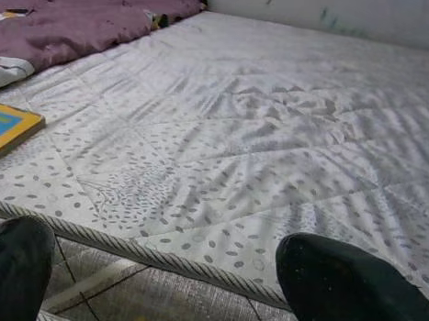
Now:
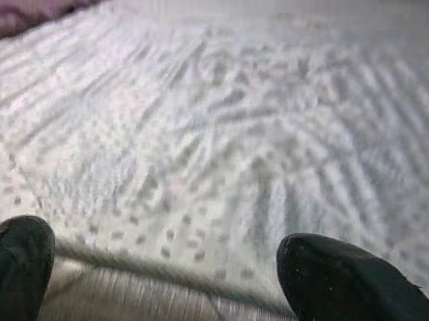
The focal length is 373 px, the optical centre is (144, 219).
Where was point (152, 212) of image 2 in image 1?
[195, 223]
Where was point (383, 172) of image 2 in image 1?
[406, 205]
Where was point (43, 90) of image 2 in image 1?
[93, 113]
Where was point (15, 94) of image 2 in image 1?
[68, 114]
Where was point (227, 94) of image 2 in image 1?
[260, 127]
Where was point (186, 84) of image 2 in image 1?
[221, 116]
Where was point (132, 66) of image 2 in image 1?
[172, 97]
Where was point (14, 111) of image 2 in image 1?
[68, 129]
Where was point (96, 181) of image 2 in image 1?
[145, 193]
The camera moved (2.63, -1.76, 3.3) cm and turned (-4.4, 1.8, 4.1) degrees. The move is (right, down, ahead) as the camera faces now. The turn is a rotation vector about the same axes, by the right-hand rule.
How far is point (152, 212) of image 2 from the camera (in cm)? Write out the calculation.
In image 1: (195, 223)
Lens distortion: small
Corrected for the turn = (195, 223) rotated by (4.4, -1.8, -4.1) degrees = (182, 191)
Disparity in x = 182 - 152 = 30 px
Pixels from centre = 182 - 144 = 38 px
Depth = (focal length * move right - pixels from centre * move ahead) / disparity = (373 * 2.63 - 38 * 3.3) / 30 = (980.99 - 125.4) / 30 = 855.59 / 30 = 28.5 cm
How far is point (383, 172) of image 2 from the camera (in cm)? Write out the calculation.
In image 1: (406, 205)
Lens distortion: small
Corrected for the turn = (406, 205) rotated by (4.4, -1.8, -4.1) degrees = (388, 159)
Disparity in y = 159 - 172 = -13 px
Pixels from centre = 159 - 219 = -60 px
Depth = (focal length * move down - pixels from centre * move ahead) / disparity = (373 * (-1.76) - (-60) * 3.3) / (-13) = (-656.48 - (-198)) / (-13) = -458.48 / (-13) = 35.3 cm
